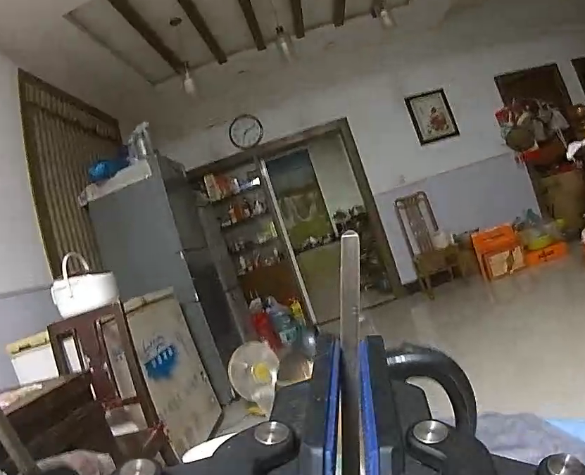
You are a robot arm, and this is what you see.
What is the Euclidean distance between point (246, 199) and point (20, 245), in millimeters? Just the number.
2949
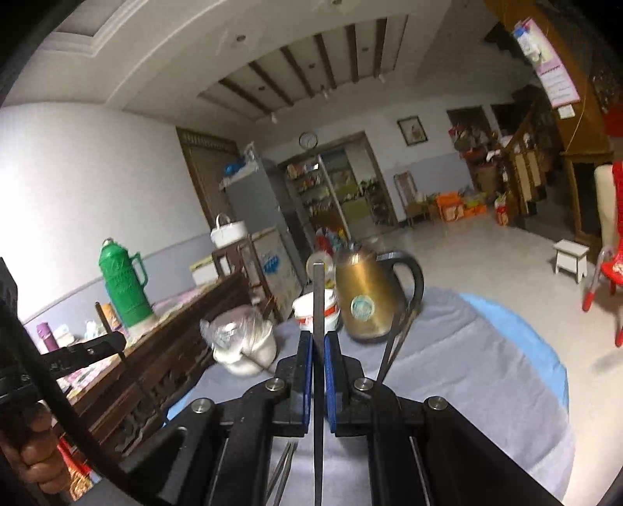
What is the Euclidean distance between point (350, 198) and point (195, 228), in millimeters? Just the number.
3425
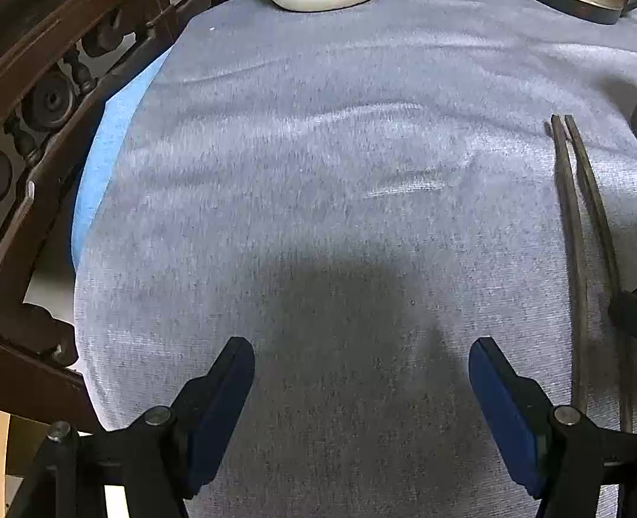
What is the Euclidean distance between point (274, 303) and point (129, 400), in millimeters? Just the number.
98
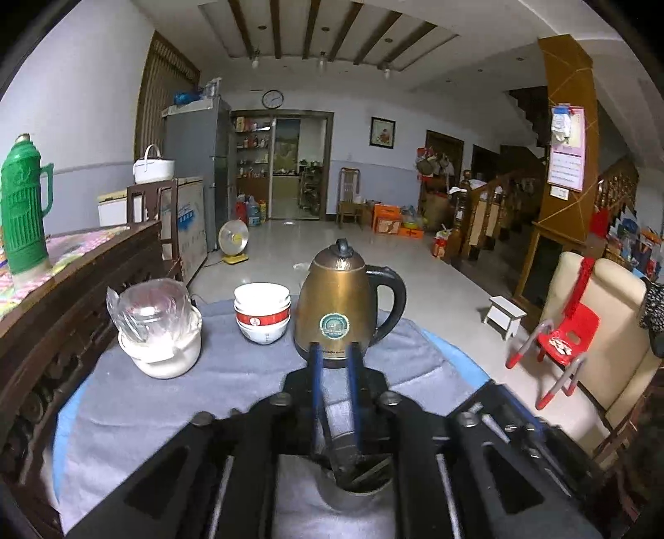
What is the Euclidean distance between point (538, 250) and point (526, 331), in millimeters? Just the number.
723
